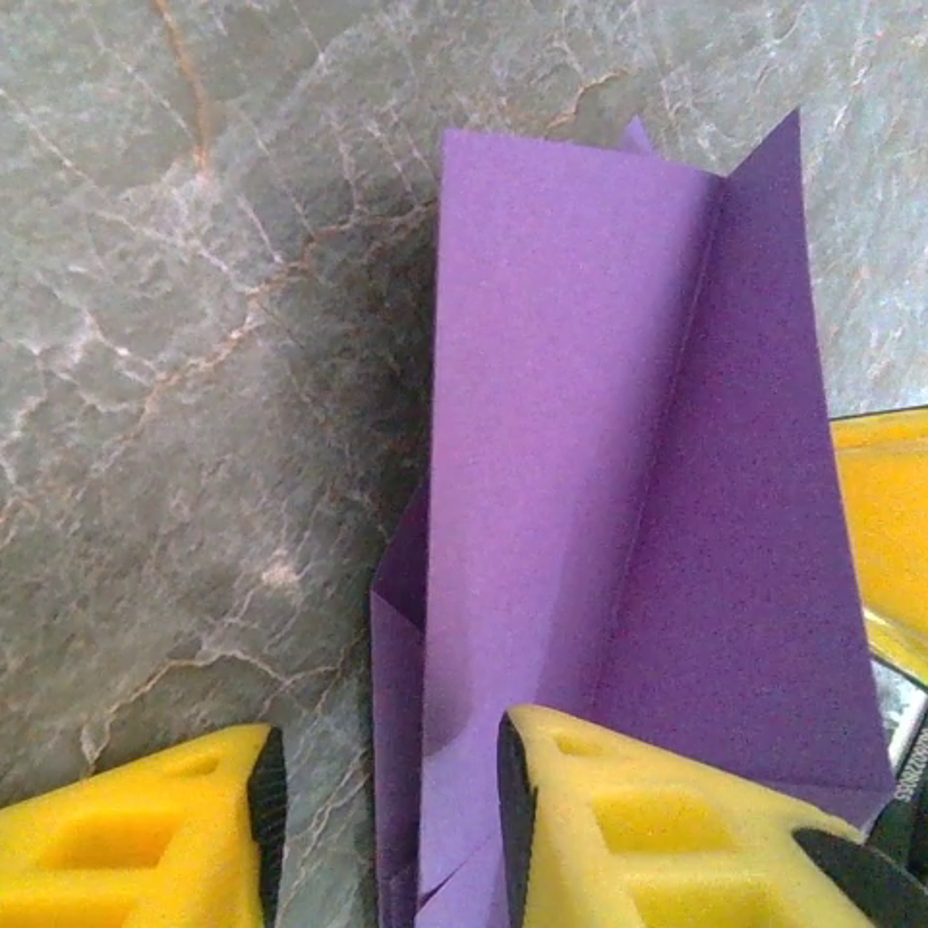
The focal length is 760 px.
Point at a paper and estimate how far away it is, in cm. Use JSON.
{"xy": [619, 555], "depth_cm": 12.5}
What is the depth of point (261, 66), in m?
0.082
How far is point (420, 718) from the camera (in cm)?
11.2
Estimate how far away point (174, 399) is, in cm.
8.0
